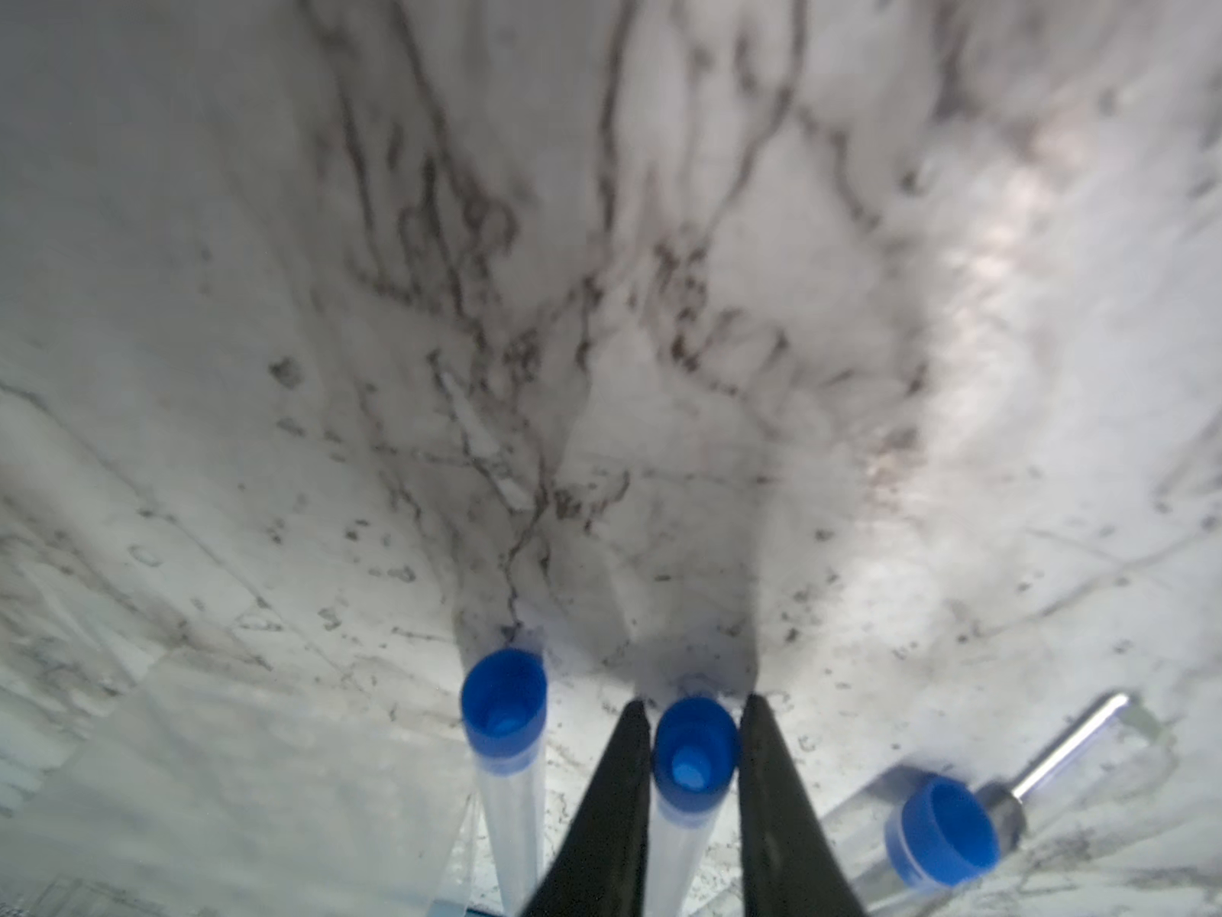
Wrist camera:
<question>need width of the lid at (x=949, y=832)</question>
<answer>About 0.7 in, judging by the image.</answer>
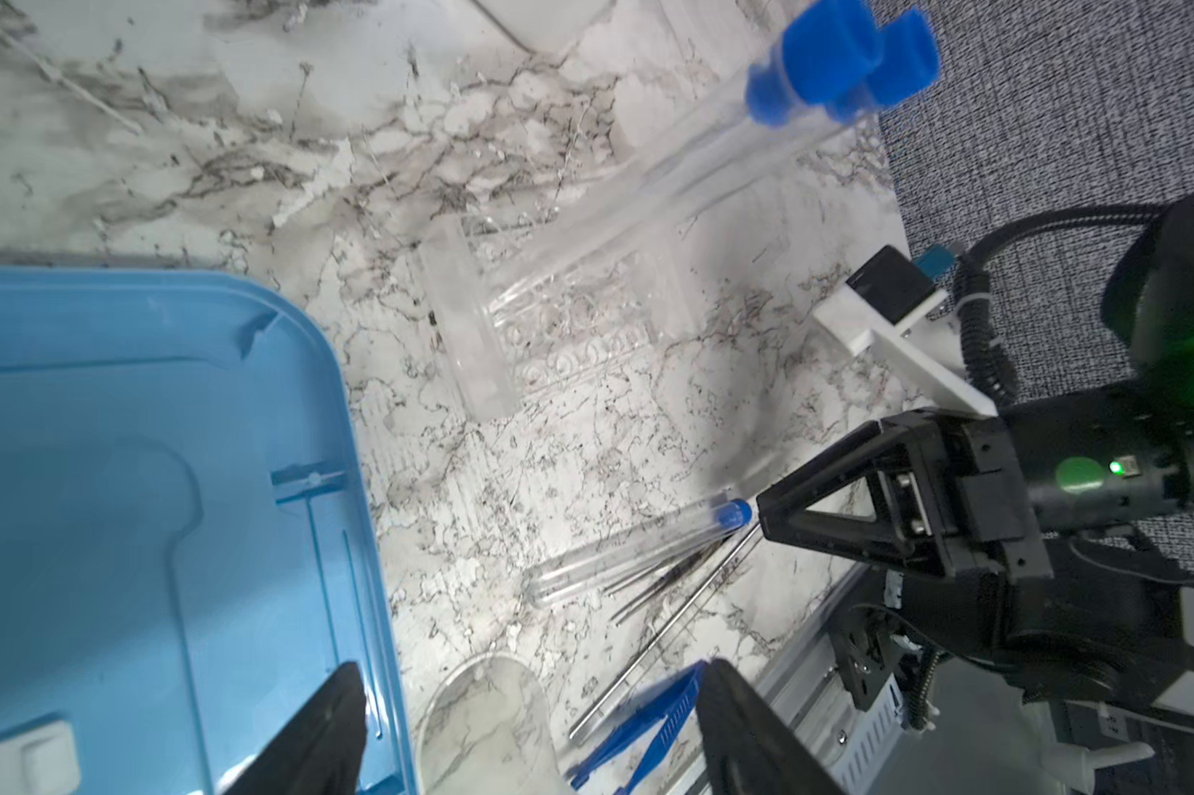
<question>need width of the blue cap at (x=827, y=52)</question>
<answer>About 0.6 in, judging by the image.</answer>
